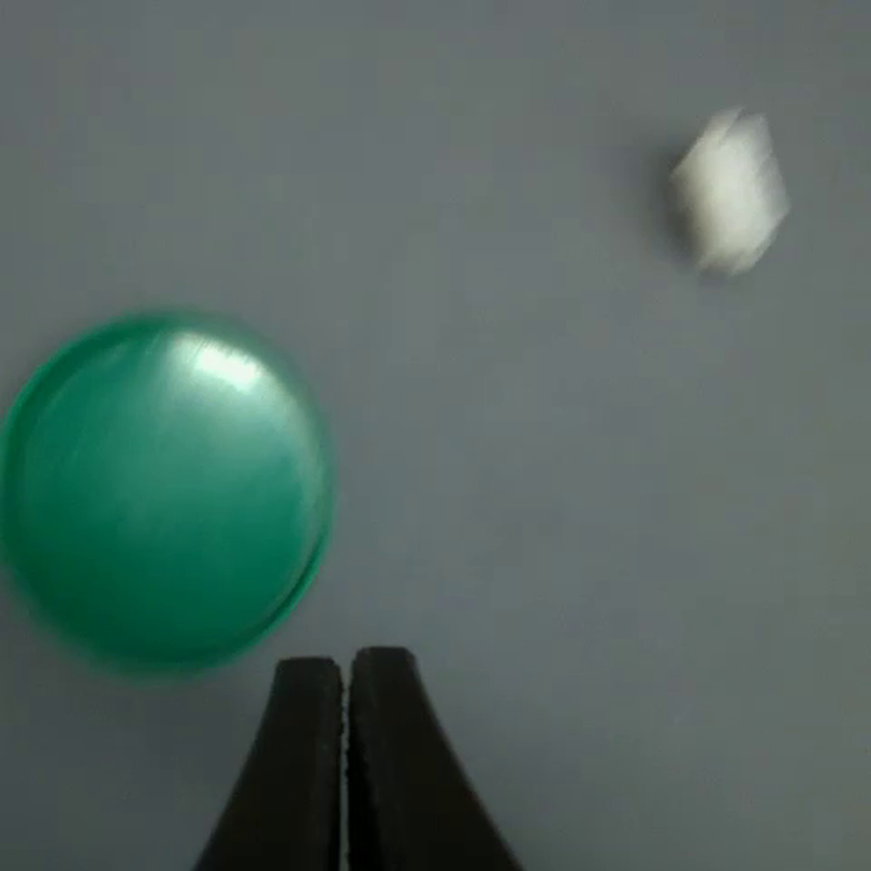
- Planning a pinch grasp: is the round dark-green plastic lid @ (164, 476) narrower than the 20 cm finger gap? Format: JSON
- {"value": true}
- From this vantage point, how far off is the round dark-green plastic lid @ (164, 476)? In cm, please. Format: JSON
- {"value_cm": 28.4}
